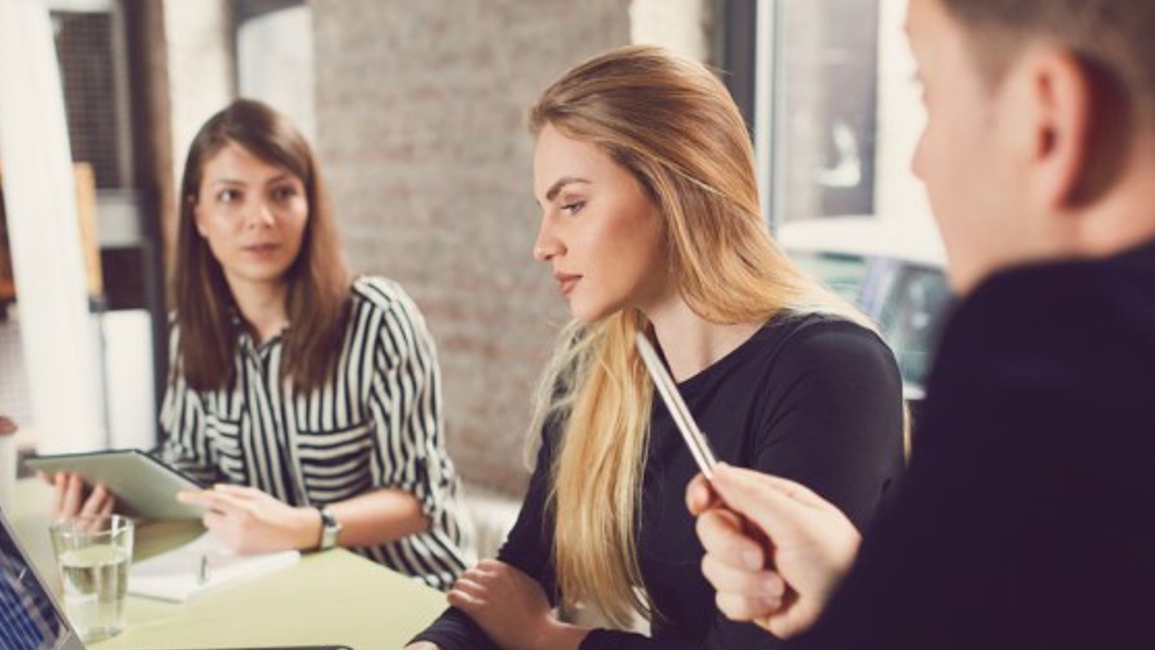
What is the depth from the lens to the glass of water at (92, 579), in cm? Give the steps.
Edges: (80, 520), (95, 643)
Actual size across the line of sight ~ 14.1 cm
Size in pixels = sqrt((95 - 80)**2 + (643 - 520)**2) = 124 px
Focal length ~ 1300 px
Depth = focal length * actual size / size in pixels = 1300 * 14.1 / 124 = 147.8 cm
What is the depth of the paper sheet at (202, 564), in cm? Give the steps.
Edges: (150, 599), (296, 552)
Actual size across the line of sight ~ 19.8 cm
Size in pixels = sqrt((296 - 150)**2 + (599 - 552)**2) = 153 px
Depth = focal length * actual size / size in pixels = 1300 * 19.8 / 153 = 168.2 cm
